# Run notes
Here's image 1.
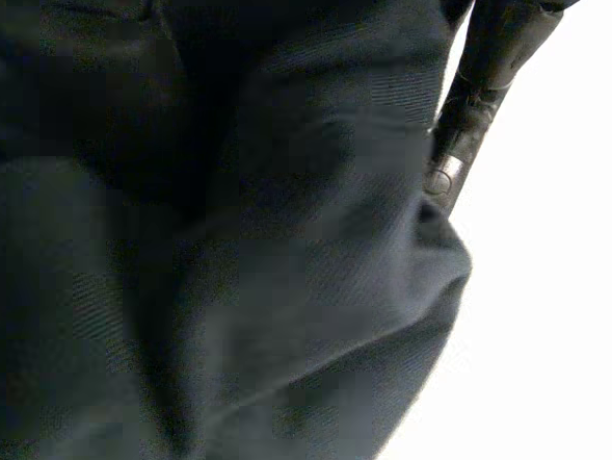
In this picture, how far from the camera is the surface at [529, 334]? The camera is 521 mm from the surface at [529, 334].
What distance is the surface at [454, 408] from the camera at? It's 494 mm away.
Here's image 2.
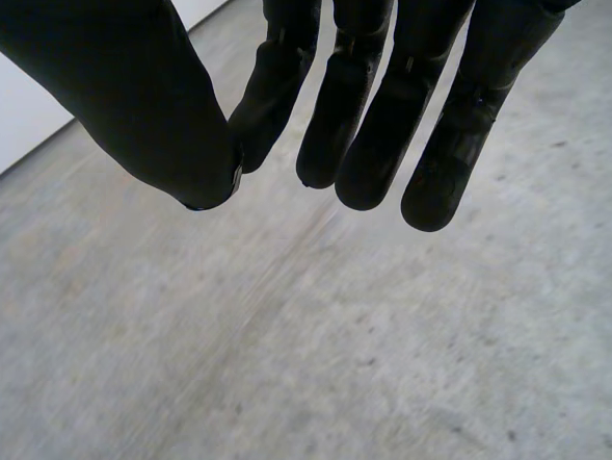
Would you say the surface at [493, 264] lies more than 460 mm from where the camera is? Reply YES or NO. YES.
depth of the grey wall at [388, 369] Estimated at 547 mm.
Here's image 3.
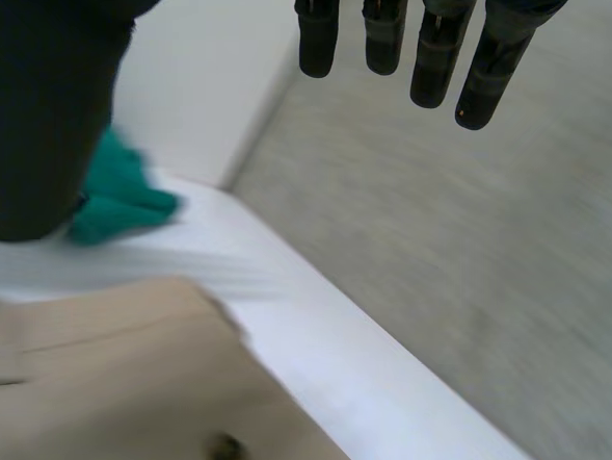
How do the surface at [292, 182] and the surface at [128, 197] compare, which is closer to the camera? The surface at [128, 197] is closer to the camera.
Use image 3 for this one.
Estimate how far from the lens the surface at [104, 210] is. It's about 425 mm away.
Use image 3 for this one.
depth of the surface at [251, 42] 782 mm.
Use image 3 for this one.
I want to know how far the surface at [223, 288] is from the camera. Approximately 491 mm.
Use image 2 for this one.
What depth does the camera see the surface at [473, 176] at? That's 697 mm.
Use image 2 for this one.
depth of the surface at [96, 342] 598 mm, roughly.
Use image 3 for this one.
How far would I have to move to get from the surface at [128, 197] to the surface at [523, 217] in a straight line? Around 533 mm, point to point.
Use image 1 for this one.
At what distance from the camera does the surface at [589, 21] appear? That's 632 mm.
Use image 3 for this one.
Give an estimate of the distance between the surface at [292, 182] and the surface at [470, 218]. approx 364 mm
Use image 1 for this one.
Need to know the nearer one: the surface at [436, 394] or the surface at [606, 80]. The surface at [436, 394].
